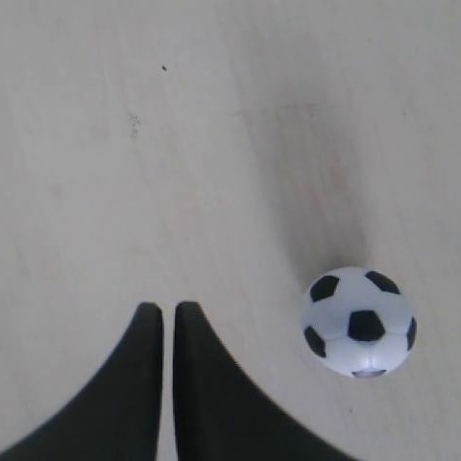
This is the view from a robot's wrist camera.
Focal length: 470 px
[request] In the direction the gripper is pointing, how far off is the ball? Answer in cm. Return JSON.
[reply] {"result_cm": 1.8}
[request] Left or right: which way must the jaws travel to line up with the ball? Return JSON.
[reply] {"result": "right"}
